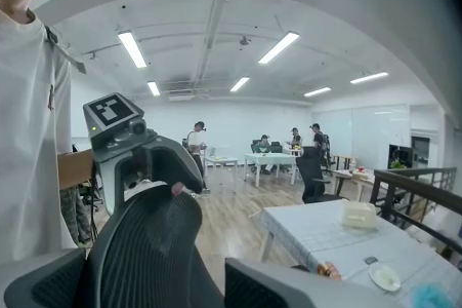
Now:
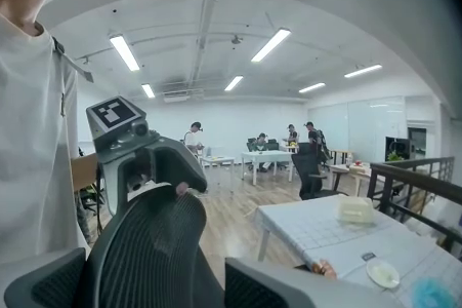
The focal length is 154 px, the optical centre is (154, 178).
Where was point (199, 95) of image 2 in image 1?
[204, 95]
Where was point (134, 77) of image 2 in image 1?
[140, 74]
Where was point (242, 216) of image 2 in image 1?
[244, 217]
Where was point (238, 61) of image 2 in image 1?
[245, 62]
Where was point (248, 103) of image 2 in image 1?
[253, 104]
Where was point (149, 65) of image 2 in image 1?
[155, 62]
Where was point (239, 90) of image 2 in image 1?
[244, 92]
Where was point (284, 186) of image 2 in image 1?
[286, 189]
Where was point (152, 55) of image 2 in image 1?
[159, 53]
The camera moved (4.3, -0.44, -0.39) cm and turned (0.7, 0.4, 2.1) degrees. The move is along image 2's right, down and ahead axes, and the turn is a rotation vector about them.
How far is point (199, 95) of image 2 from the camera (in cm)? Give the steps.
Same point in image 1: (204, 95)
Lens distortion: too large to triangulate
Estimated depth ≈ 523.0 cm
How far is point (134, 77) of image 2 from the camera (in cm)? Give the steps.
Same point in image 1: (140, 74)
Lens distortion: too large to triangulate
Estimated depth ≈ 428.8 cm
